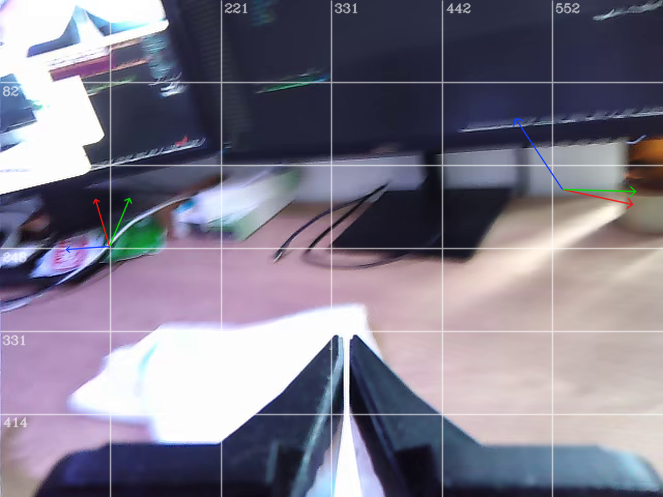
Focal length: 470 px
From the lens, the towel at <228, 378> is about 408 millimeters away.
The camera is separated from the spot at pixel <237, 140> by 624 millimeters.
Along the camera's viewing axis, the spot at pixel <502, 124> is 439 millimeters out.
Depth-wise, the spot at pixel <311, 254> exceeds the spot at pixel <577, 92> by 188 millimeters.
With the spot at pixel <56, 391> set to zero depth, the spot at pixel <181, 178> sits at 421 millimeters.
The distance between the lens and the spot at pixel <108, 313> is 575 millimeters.
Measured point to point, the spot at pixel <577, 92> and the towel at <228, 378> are 384 millimeters apart.
